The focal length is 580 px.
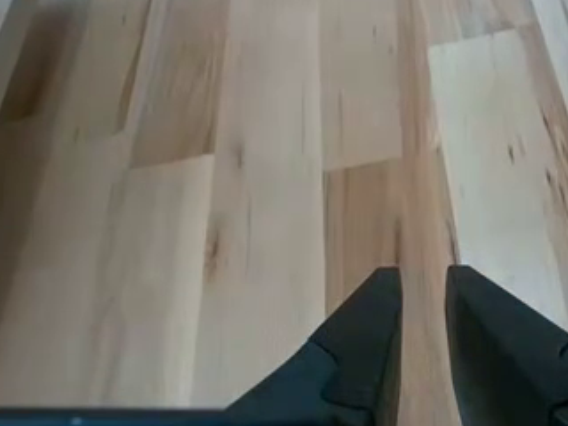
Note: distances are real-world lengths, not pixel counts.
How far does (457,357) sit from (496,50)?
15.1 centimetres

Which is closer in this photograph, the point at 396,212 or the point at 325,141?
the point at 396,212

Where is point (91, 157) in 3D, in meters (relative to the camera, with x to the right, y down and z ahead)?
(-0.079, -0.024, 0.256)

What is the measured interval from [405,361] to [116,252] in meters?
0.117

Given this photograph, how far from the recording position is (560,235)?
164 millimetres

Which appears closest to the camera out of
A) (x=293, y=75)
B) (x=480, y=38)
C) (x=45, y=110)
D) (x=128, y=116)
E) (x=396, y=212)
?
(x=396, y=212)

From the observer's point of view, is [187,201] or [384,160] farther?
[187,201]

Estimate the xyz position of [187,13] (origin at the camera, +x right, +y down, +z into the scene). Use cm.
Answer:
(-4.6, -9.6, 28.5)

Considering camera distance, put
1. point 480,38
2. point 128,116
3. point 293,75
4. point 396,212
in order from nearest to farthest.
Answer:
point 396,212 → point 480,38 → point 293,75 → point 128,116

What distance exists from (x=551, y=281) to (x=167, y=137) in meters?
0.160

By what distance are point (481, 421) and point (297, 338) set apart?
104 mm

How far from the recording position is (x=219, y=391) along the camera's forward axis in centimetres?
18.2

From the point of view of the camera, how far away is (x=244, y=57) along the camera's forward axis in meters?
0.254

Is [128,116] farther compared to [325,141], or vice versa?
[128,116]

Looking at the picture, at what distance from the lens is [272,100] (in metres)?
0.235

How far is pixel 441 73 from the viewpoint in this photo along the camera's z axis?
8.27 inches

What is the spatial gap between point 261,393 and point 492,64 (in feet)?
0.586

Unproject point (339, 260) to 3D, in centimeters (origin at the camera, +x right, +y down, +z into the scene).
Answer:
(1.9, 1.5, 18.8)

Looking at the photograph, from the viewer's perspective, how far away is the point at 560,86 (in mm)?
188

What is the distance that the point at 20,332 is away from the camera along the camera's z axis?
0.731 feet

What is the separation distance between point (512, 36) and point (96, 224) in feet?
0.576

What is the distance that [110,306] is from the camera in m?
0.214

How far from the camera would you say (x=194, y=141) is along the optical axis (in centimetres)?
24.0
